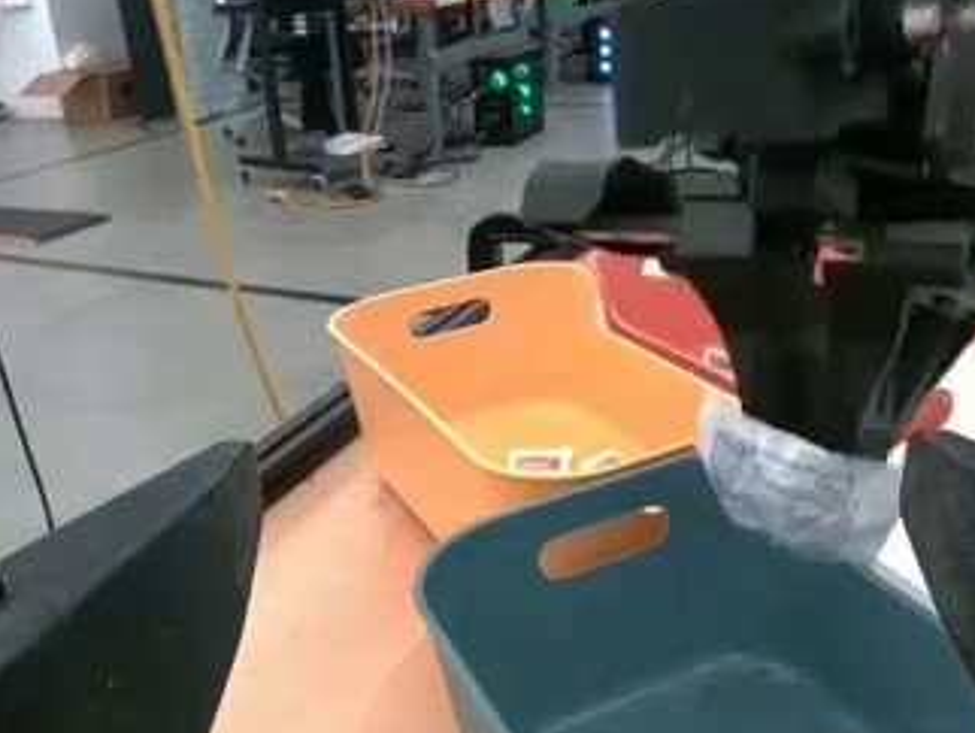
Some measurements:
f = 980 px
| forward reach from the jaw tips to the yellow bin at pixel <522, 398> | 0.395 m |
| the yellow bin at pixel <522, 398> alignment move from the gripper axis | right 0.010 m; down 0.182 m |
